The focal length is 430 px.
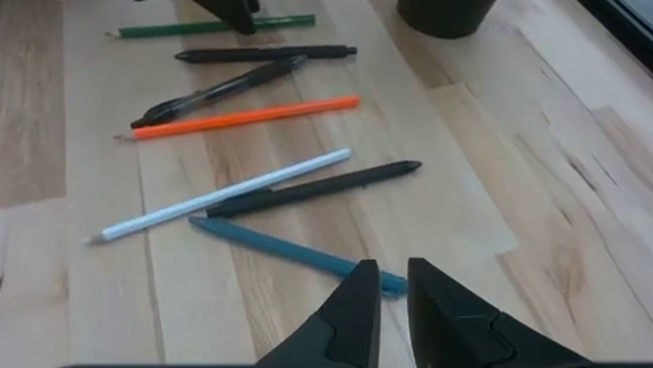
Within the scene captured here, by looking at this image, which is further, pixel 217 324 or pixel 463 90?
pixel 463 90

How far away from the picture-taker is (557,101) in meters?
0.35

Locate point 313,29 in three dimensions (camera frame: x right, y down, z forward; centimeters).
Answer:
(-1.1, -13.7, 38.7)

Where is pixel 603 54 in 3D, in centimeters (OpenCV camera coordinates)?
(26.5, -12.3, 39.6)

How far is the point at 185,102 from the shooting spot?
0.32 meters

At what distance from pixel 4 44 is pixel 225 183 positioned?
0.727 feet

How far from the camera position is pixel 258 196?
0.902 ft

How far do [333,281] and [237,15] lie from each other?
0.726ft

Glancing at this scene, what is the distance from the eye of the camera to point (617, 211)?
292 millimetres

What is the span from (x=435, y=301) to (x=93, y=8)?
41.3 cm

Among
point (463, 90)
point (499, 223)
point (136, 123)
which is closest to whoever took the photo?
point (499, 223)

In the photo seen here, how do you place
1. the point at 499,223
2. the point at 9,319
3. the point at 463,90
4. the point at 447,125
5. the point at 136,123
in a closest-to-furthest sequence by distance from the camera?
the point at 9,319
the point at 499,223
the point at 136,123
the point at 447,125
the point at 463,90

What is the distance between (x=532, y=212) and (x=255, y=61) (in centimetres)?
24.2

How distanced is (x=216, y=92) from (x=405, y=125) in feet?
0.47

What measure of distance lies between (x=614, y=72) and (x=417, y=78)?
19.2cm

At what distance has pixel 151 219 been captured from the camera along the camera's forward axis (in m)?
0.26

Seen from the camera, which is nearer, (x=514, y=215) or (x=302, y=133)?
(x=514, y=215)

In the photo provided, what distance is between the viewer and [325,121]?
32.4 cm

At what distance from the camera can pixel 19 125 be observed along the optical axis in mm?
304

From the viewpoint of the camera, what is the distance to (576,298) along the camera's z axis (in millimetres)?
252

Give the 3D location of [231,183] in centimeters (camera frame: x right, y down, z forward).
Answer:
(-6.2, 0.0, 28.6)

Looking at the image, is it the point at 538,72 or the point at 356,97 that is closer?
the point at 356,97

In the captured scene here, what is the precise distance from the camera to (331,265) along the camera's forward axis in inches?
9.87
